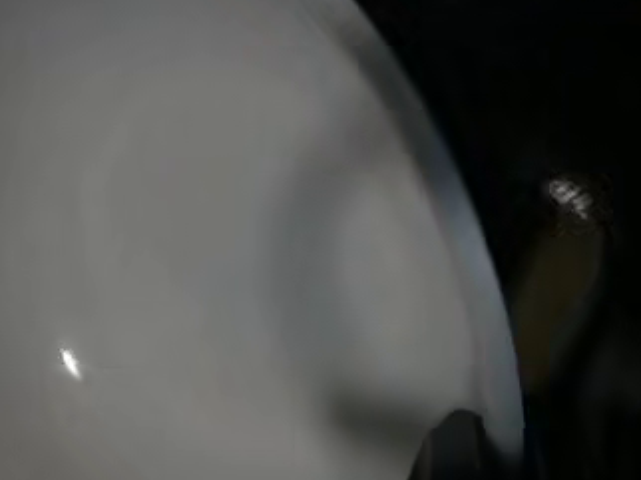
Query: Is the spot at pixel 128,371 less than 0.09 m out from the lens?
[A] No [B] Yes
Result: [A] No
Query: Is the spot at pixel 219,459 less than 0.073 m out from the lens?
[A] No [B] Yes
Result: [A] No
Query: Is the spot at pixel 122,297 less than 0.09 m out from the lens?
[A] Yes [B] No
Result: [B] No
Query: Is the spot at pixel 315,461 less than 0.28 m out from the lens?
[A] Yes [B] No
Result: [A] Yes
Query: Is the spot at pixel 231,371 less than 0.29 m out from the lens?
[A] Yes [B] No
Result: [A] Yes
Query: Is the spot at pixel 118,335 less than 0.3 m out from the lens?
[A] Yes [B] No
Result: [A] Yes
